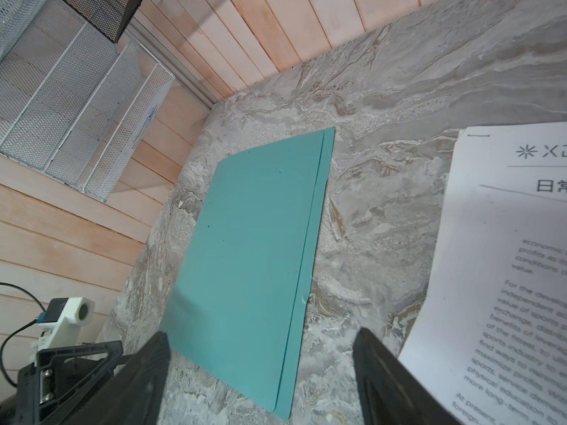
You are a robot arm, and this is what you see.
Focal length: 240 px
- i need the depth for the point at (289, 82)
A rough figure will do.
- About 46 cm.
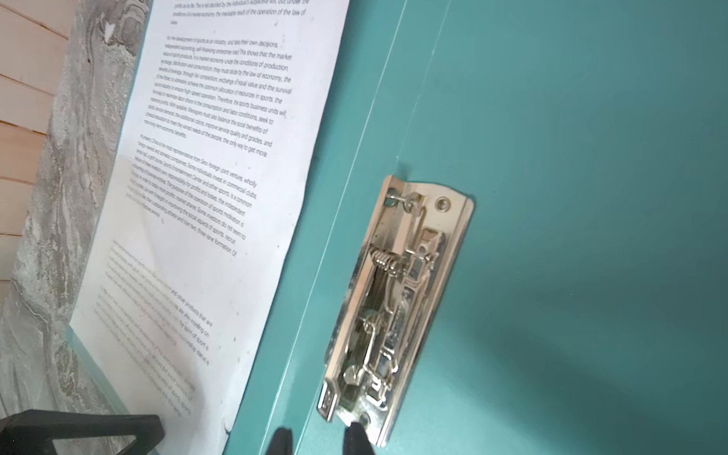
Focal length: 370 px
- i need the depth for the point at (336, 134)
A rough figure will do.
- About 18 cm.
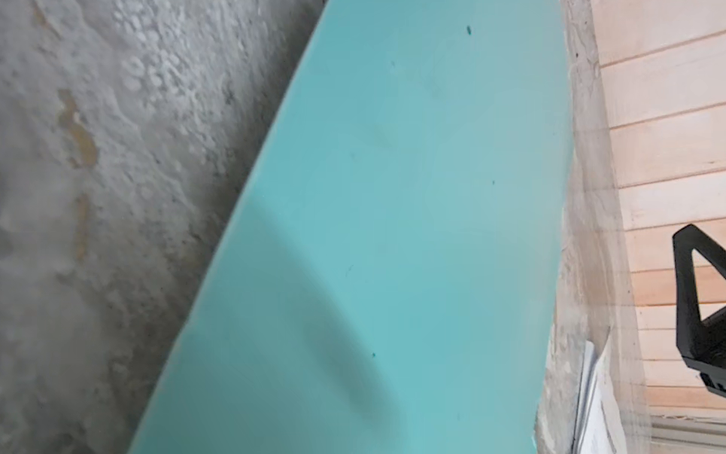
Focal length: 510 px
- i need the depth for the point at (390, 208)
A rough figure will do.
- About 14 cm.
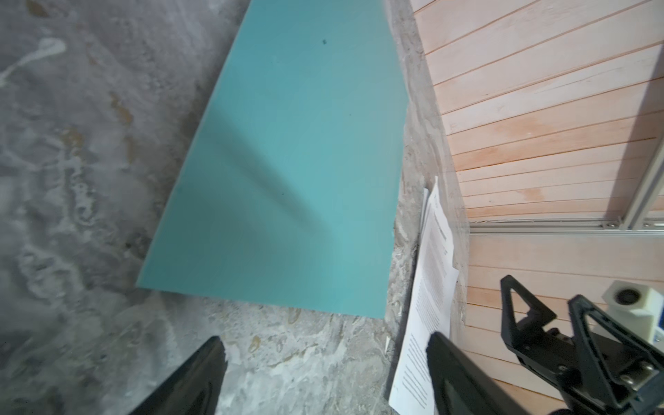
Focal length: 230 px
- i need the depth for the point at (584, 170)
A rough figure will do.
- About 59 cm.
